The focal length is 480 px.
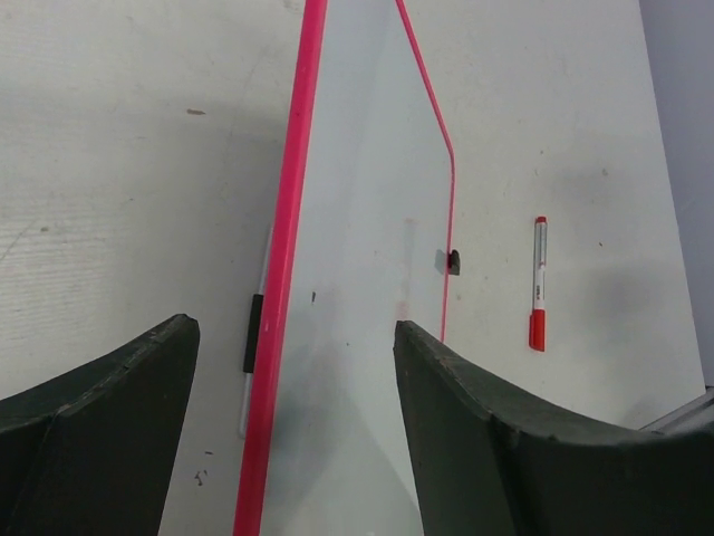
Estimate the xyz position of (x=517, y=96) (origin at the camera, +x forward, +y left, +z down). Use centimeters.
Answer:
(54.5, -17.3, -18.6)

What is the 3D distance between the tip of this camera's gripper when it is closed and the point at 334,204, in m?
0.046

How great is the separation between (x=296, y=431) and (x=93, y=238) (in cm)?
20.1

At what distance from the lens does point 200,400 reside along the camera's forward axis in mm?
296

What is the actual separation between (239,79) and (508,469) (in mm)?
337

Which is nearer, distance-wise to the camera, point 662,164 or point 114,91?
point 114,91

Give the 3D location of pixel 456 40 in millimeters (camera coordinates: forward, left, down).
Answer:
(496, -99, -228)

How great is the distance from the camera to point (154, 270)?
28.8 centimetres

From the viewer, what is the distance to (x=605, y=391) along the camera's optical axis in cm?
57.4

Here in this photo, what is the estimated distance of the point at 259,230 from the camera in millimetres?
336

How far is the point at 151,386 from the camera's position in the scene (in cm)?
10.4

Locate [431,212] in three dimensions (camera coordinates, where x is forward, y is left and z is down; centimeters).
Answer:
(34.1, -5.0, -3.8)

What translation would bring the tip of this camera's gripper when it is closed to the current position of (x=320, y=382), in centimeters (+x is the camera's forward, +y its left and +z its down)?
(0.6, -0.8, 1.8)

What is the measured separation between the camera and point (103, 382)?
86 mm

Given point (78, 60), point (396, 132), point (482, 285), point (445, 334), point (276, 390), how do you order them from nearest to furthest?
point (276, 390) → point (396, 132) → point (78, 60) → point (445, 334) → point (482, 285)

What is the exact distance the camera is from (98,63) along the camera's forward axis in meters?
0.284

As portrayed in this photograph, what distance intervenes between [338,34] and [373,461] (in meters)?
0.168

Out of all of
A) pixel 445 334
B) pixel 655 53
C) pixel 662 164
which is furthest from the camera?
pixel 655 53

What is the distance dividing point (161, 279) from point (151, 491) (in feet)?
0.668

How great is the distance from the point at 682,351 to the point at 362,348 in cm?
67.7

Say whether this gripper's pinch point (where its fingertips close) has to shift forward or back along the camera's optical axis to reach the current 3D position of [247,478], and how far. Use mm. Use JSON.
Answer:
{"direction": "back", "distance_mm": 30}

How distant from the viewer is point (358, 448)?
188 mm

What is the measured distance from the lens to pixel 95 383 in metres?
0.085

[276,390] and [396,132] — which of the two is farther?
[396,132]

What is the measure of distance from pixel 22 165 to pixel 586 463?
30.2 centimetres

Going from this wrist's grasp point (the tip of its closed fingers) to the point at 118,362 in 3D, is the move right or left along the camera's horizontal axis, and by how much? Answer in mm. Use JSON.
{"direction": "left", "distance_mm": 31}

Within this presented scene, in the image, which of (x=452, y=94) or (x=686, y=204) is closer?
(x=452, y=94)
